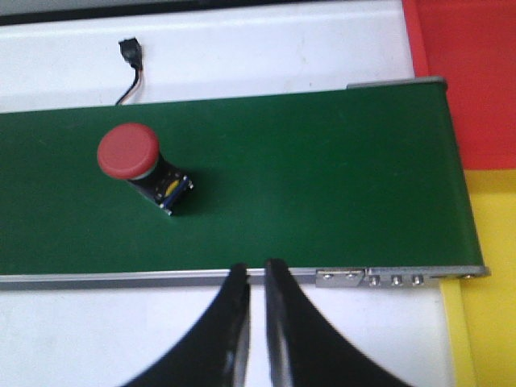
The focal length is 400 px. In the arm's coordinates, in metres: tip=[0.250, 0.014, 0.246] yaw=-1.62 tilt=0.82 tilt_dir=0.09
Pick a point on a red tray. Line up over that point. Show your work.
Red tray: at (463, 39)
Where the gripper would land: (301, 340)
Error right in the picture ~ 0.177 m
Error up in the picture ~ 0.286 m
Picture right, in the arm's axes = (cos(yaw), sin(yaw)) = (cos(-1.62), sin(-1.62)) = (-0.049, -0.999)
Picture up, in the arm's axes = (-sin(yaw), cos(yaw)) = (0.999, -0.049)
Move = error right * picture right + error up * picture up = 0.177 * (-0.049, -0.999) + 0.286 * (0.999, -0.049) = (0.277, -0.191) m
Goal = tip + move = (0.250, 0.014) + (0.277, -0.191) = (0.527, -0.177) m
Distance to move = sqrt(0.277**2 + (-0.191)**2) = 0.336 m
Already lined up (within 0.02 m)? 0.336 >= 0.02, so no
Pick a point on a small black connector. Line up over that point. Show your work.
Small black connector: at (130, 46)
Where the gripper would land: (301, 340)
Error right in the picture ~ -0.172 m
Error up in the picture ~ 0.310 m
Picture right, in the arm's axes = (cos(yaw), sin(yaw)) = (cos(-1.62), sin(-1.62)) = (-0.049, -0.999)
Picture up, in the arm's axes = (-sin(yaw), cos(yaw)) = (0.999, -0.049)
Move = error right * picture right + error up * picture up = -0.172 * (-0.049, -0.999) + 0.310 * (0.999, -0.049) = (0.318, 0.157) m
Goal = tip + move = (0.250, 0.014) + (0.318, 0.157) = (0.568, 0.171) m
Distance to move = sqrt(0.318**2 + 0.157**2) = 0.355 m
Already lined up (within 0.02 m)? 0.355 >= 0.02, so no
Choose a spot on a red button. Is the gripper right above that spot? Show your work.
Red button: at (127, 152)
Where the gripper would land: (301, 340)
Error right in the picture ~ -0.092 m
Error up in the picture ~ 0.101 m
Picture right, in the arm's axes = (cos(yaw), sin(yaw)) = (cos(-1.62), sin(-1.62)) = (-0.049, -0.999)
Picture up, in the arm's axes = (-sin(yaw), cos(yaw)) = (0.999, -0.049)
Move = error right * picture right + error up * picture up = -0.092 * (-0.049, -0.999) + 0.101 * (0.999, -0.049) = (0.105, 0.087) m
Goal = tip + move = (0.250, 0.014) + (0.105, 0.087) = (0.355, 0.101) m
Distance to move = sqrt(0.105**2 + 0.087**2) = 0.136 m
Lined up (within 0.02 m)? 0.136 >= 0.02, so no
